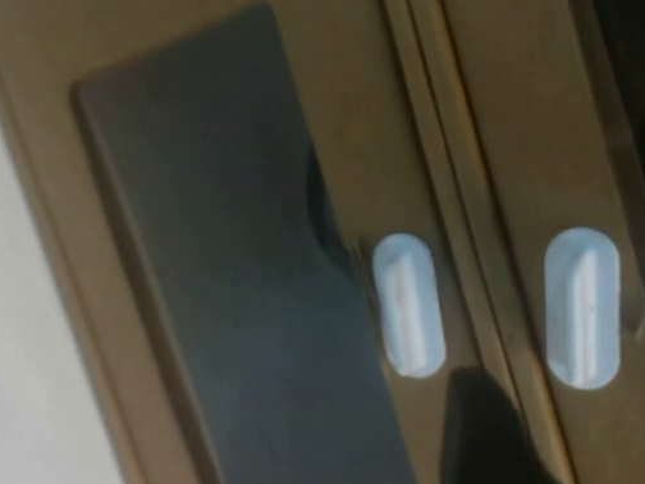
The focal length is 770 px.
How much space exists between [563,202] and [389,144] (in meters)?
0.045

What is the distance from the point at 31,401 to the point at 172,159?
92 millimetres

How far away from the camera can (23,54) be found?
9.77 inches

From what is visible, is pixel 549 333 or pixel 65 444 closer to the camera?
pixel 549 333

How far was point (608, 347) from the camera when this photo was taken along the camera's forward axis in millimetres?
182

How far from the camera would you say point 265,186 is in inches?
8.63

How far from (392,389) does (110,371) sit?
0.105m

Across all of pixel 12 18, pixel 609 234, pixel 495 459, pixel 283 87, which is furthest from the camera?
pixel 12 18

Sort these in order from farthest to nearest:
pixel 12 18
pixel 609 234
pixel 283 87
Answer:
pixel 12 18, pixel 283 87, pixel 609 234

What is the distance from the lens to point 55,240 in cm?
26.1

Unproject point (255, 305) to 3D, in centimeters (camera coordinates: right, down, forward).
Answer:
(-2.0, 1.9, 23.0)

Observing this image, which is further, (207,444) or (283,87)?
(207,444)

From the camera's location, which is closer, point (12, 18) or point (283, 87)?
point (283, 87)

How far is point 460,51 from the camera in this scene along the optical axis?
0.185 metres

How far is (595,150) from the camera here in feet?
0.582

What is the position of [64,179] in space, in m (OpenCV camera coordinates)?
(-0.085, -0.020, 0.253)

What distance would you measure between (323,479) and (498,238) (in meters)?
0.094

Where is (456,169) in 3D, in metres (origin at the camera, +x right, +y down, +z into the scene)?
(0.032, -0.018, 0.191)

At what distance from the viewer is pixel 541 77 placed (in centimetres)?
17.8

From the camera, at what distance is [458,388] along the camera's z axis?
0.108 metres

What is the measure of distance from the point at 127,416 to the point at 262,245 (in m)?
0.087

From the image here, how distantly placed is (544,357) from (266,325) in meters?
0.081

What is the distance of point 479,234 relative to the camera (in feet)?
0.627
